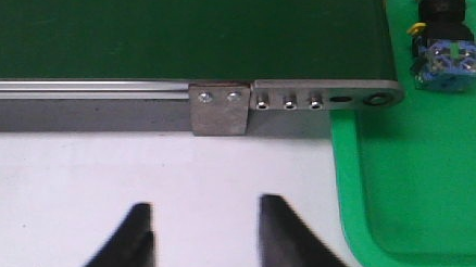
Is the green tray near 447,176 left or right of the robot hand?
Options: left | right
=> right
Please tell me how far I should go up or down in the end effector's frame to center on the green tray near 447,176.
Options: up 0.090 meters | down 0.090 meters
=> down 0.090 meters
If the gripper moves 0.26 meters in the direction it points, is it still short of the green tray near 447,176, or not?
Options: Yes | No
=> No
